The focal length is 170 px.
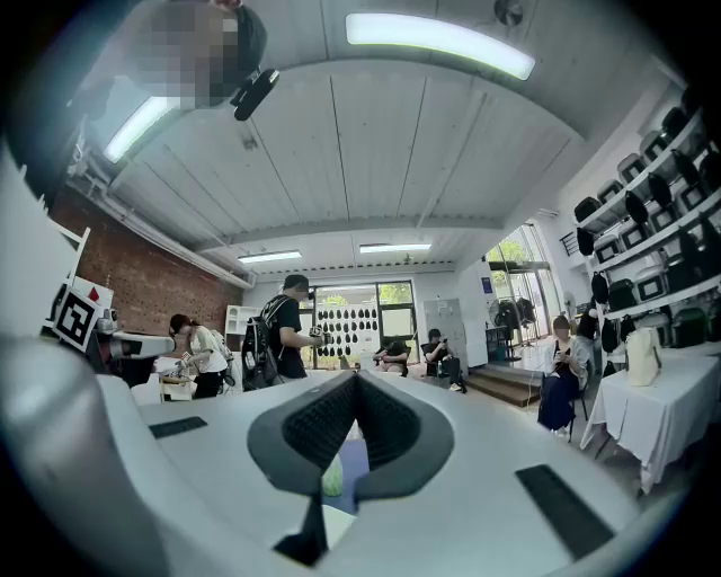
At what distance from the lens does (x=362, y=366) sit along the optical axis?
11.655 ft

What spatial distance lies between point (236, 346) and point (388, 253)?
4.33 meters

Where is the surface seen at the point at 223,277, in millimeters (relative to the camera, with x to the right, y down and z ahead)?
(-3326, -211, 3580)

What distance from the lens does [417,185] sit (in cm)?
191.1

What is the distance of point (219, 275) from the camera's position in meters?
3.43

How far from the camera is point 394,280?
14.641ft

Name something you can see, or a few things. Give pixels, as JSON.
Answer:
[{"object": "vase", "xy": [332, 479]}]

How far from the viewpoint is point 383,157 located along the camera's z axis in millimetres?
1547

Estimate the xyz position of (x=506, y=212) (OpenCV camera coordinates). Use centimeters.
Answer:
(247.9, -124.0, 220.4)

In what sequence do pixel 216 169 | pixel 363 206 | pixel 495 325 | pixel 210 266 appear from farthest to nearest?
1. pixel 495 325
2. pixel 210 266
3. pixel 363 206
4. pixel 216 169

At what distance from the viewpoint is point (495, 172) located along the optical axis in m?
1.55

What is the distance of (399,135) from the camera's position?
4.269ft

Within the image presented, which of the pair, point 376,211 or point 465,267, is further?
point 465,267

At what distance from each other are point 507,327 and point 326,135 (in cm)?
539.2

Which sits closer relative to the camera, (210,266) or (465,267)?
(210,266)

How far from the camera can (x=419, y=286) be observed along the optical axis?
428.4cm

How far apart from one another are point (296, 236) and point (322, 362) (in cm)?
320.3

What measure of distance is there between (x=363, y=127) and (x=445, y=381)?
366.6 centimetres
